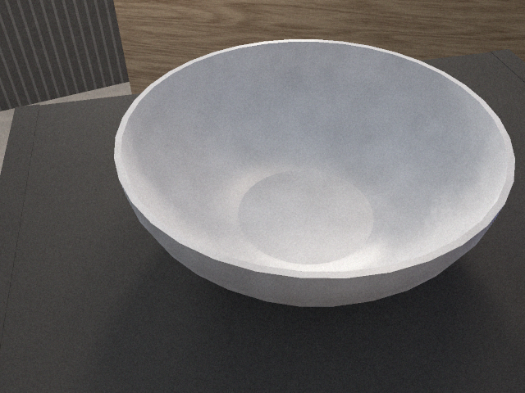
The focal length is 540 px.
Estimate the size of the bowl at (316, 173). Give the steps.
True size ~ 16.6 cm
Edge pixels: (117, 173), (513, 173)
Apparent size = 513 - 117 = 396 px
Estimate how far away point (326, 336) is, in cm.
23.7
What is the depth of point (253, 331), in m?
0.240
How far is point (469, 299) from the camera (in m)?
0.252
